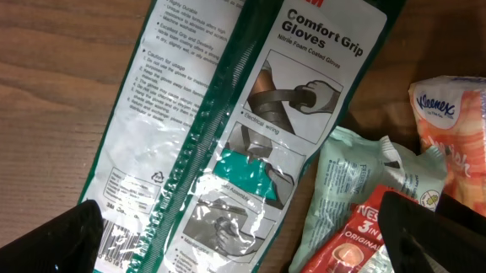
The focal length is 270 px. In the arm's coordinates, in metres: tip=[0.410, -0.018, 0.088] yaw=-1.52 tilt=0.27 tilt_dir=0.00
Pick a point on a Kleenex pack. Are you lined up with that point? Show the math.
Kleenex pack: at (461, 138)
Spot straight below the gripper: (233, 155)
Error right in the picture ≈ 0.123 m
Error up in the picture ≈ 0.017 m
Picture right, in the arm's axes = (cos(yaw), sin(yaw)) = (cos(-1.52), sin(-1.52)) = (0.051, -0.999)
Picture up, in the arm's axes = (-sin(yaw), cos(yaw)) = (0.999, 0.051)
Move = error right × picture right + error up × picture up = 0.123 × (0.051, -0.999) + 0.017 × (0.999, 0.051) = (0.023, -0.122) m
New position = tip + move = (0.410, -0.018) + (0.023, -0.122) = (0.433, -0.140) m
Distance to move = √(0.023² + (-0.122)²) = 0.124 m
Lined up (within 0.02 m)? 0.124 ≥ 0.02, so no
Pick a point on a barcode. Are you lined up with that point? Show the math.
Barcode: at (123, 243)
Spot straight below the gripper: (233, 155)
Error right in the picture ≈ -0.075 m
Error up in the picture ≈ -0.066 m
Picture right, in the arm's axes = (cos(yaw), sin(yaw)) = (cos(-1.52), sin(-1.52)) = (0.051, -0.999)
Picture up, in the arm's axes = (-sin(yaw), cos(yaw)) = (0.999, 0.051)
Move = error right × picture right + error up × picture up = -0.075 × (0.051, -0.999) + (-0.066) × (0.999, 0.051) = (-0.070, 0.072) m
New position = tip + move = (0.410, -0.018) + (-0.070, 0.072) = (0.340, 0.054) m
Distance to move = √((-0.070)² + 0.072²) = 0.100 m
Lined up (within 0.02 m)? 0.100 ≥ 0.02, so no
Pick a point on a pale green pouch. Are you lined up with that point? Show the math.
Pale green pouch: at (364, 190)
Spot straight below the gripper: (233, 155)
Error right in the picture ≈ 0.080 m
Error up in the picture ≈ -0.019 m
Picture right, in the arm's axes = (cos(yaw), sin(yaw)) = (cos(-1.52), sin(-1.52)) = (0.051, -0.999)
Picture up, in the arm's axes = (-sin(yaw), cos(yaw)) = (0.999, 0.051)
Move = error right × picture right + error up × picture up = 0.080 × (0.051, -0.999) + (-0.019) × (0.999, 0.051) = (-0.015, -0.081) m
New position = tip + move = (0.410, -0.018) + (-0.015, -0.081) = (0.395, -0.099) m
Distance to move = √((-0.015)² + (-0.081)²) = 0.082 m
Lined up (within 0.02 m)? 0.082 ≥ 0.02, so no
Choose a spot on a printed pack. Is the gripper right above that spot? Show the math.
Printed pack: at (305, 96)
Spot straight below the gripper: (233, 155)
Error right in the picture ≈ 0.042 m
Error up in the picture ≈ 0.038 m
Picture right, in the arm's axes = (cos(yaw), sin(yaw)) = (cos(-1.52), sin(-1.52)) = (0.051, -0.999)
Picture up, in the arm's axes = (-sin(yaw), cos(yaw)) = (0.999, 0.051)
Move = error right × picture right + error up × picture up = 0.042 × (0.051, -0.999) + 0.038 × (0.999, 0.051) = (0.040, -0.040) m
New position = tip + move = (0.410, -0.018) + (0.040, -0.040) = (0.450, -0.058) m
Distance to move = √(0.040² + (-0.040)²) = 0.057 m
Lined up (within 0.02 m)? 0.057 ≥ 0.02, so no
